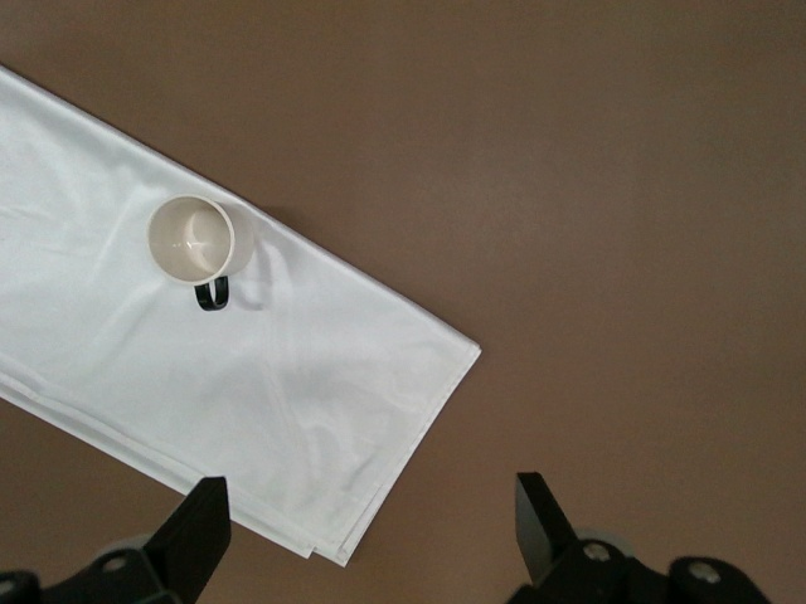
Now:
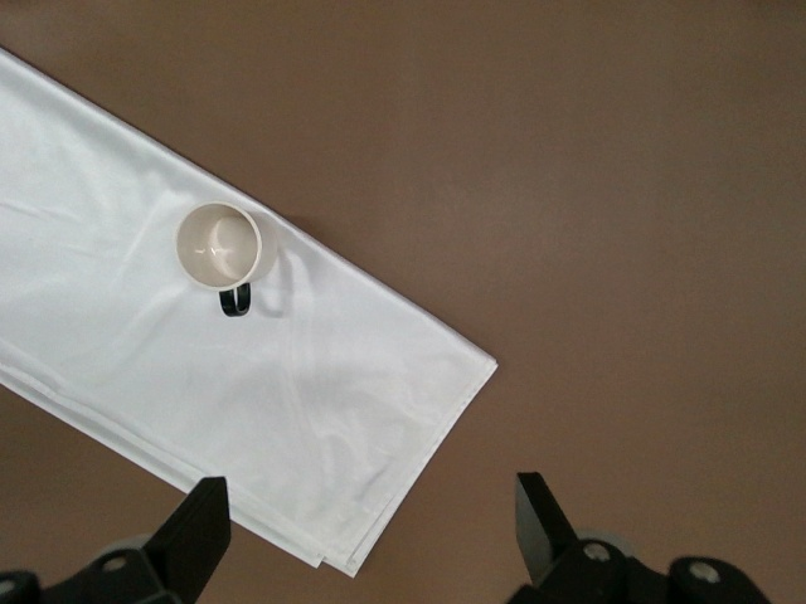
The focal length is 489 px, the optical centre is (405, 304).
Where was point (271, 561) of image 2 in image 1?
[262, 554]
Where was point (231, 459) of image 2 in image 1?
[217, 454]
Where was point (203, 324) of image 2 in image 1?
[182, 319]
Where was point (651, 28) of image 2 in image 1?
[629, 0]
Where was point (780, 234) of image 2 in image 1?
[764, 209]
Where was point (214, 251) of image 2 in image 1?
[190, 244]
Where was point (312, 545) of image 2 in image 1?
[302, 536]
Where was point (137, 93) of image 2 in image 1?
[104, 86]
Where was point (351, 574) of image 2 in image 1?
[342, 563]
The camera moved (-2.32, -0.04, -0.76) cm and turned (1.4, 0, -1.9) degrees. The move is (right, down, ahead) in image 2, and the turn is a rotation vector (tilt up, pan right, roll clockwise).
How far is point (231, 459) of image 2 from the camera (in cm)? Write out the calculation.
Same point in image 1: (217, 454)
Lens distortion: small
With the camera's turn undone = (217, 454) rotated by (-1.4, 0, 1.9) degrees = (210, 461)
Disparity in x = 210 - 231 = -21 px
Pixels from centre = 210 - 405 = -195 px
Depth = (focal length * move right - pixels from centre * move ahead) / disparity = (489 * (-2.32) - (-195) * (-0.76)) / (-21) = (-1134.48 - 148.2) / (-21) = -1282.68 / (-21) = 61.1 cm
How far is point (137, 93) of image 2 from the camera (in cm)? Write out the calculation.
Same point in image 1: (104, 86)
Lens distortion: small
With the camera's turn undone = (104, 86) rotated by (-1.4, 0, 1.9) degrees = (114, 90)
Disparity in x = 114 - 137 = -23 px
Pixels from centre = 114 - 405 = -291 px
Depth = (focal length * move right - pixels from centre * move ahead) / disparity = (489 * (-2.32) - (-291) * (-0.76)) / (-23) = (-1134.48 - 221.16) / (-23) = -1355.64 / (-23) = 58.9 cm
